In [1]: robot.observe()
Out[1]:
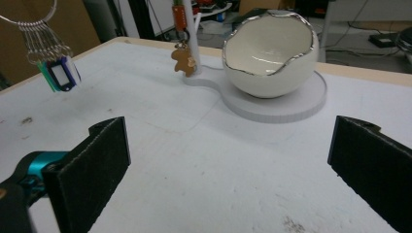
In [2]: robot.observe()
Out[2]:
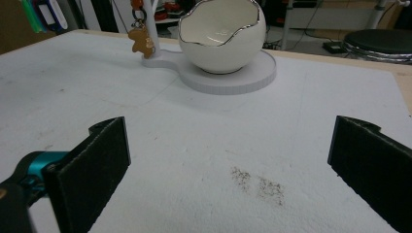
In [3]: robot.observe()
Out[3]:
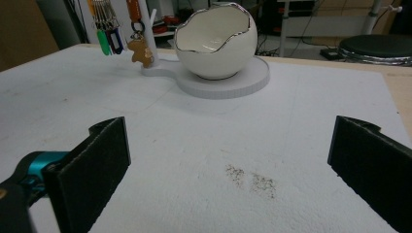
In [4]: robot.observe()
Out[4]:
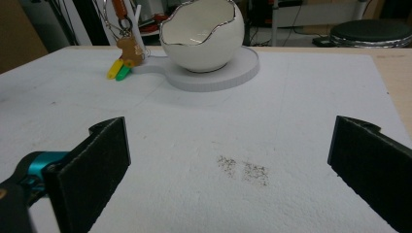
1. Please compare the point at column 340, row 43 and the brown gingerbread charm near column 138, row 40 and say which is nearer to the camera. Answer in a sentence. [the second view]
Of the point at column 340, row 43 and the brown gingerbread charm near column 138, row 40, the one in front from the camera's view is the brown gingerbread charm near column 138, row 40.
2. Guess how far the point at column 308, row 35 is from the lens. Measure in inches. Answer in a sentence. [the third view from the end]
The depth of the point at column 308, row 35 is 89.0 inches.
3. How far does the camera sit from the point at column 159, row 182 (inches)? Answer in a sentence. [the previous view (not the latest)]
The depth of the point at column 159, row 182 is 8.2 inches.
